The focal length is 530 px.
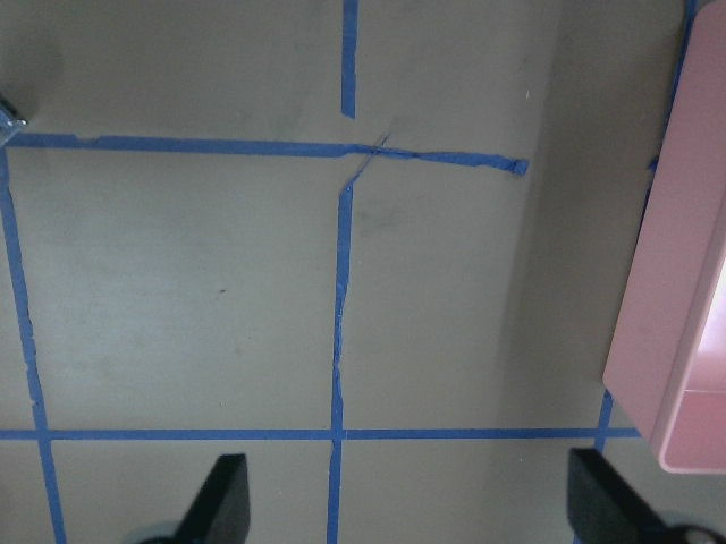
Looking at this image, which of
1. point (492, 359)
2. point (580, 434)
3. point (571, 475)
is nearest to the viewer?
point (571, 475)

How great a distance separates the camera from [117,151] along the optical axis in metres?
0.368

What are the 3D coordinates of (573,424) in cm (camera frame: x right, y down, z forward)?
(18.3, 13.2, 46.1)

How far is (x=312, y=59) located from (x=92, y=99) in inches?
5.98

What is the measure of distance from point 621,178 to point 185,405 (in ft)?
1.267

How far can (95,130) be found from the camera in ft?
1.191

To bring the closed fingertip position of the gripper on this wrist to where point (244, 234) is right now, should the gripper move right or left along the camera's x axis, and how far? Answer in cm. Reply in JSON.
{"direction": "left", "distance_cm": 10.1}

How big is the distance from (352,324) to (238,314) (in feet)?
0.292

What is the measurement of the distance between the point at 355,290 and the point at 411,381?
93 mm

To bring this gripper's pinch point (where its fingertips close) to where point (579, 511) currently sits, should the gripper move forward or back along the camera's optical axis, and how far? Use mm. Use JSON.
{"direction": "back", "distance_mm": 22}

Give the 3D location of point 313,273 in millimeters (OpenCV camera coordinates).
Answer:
(-39, 0, 404)

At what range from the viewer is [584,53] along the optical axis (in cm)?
36.8

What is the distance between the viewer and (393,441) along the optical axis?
1.490 feet

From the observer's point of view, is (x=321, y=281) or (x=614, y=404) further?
(x=614, y=404)

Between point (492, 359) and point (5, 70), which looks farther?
point (492, 359)

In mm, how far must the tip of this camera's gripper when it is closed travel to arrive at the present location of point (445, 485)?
344

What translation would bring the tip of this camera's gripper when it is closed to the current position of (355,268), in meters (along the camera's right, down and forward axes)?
(-0.019, -0.062, 0.245)

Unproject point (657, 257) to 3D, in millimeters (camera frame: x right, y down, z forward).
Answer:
(213, -12, 382)

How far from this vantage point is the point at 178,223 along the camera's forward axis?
38.6 cm

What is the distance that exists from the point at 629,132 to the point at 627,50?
0.057m

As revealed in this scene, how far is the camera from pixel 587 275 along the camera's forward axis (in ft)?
1.375

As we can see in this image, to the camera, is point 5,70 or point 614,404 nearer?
point 5,70

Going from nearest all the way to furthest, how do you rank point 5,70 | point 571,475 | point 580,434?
point 571,475, point 5,70, point 580,434

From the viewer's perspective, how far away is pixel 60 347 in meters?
0.409

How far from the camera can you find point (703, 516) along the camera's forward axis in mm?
503

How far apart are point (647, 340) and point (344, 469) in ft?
0.874

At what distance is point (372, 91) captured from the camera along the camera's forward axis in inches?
14.43
